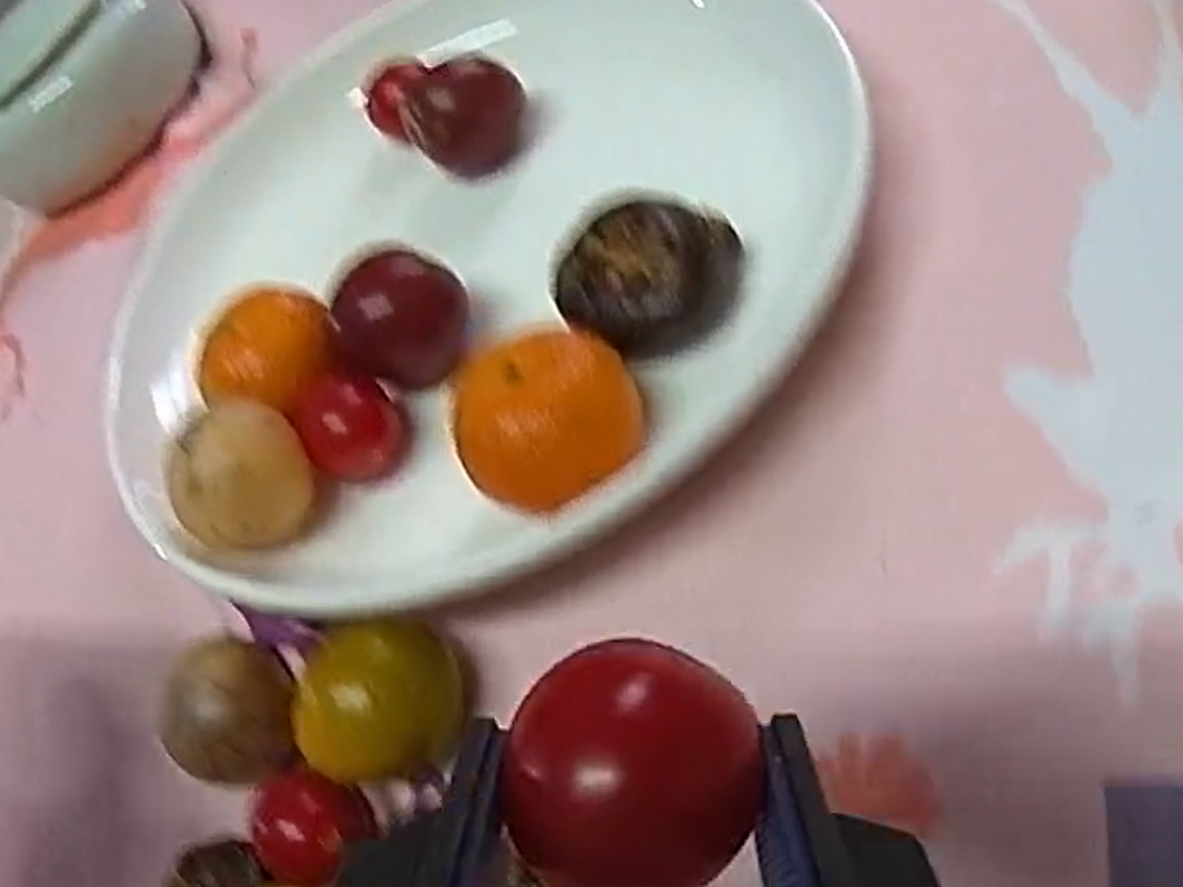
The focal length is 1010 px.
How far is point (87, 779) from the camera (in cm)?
27.9
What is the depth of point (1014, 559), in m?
0.211
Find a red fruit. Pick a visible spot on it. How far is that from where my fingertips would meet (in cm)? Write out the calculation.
Where the fingertips would meet: pixel (648, 773), depth ~ 12.9 cm
Red fruit: pixel (635, 774), depth ~ 10.6 cm
Forward = object depth - fingertip depth = 10.6 - 12.9 = -2.3 cm
Right of the fingertips ~ -0.2 cm
Down from the fingertips ~ -0.6 cm
Distance = sqrt(forward**2 + right**2 + down**2) = sqrt((-2.3)**2 + (-0.2)**2 + (-0.6)**2) = 2.4 cm
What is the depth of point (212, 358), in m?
0.274
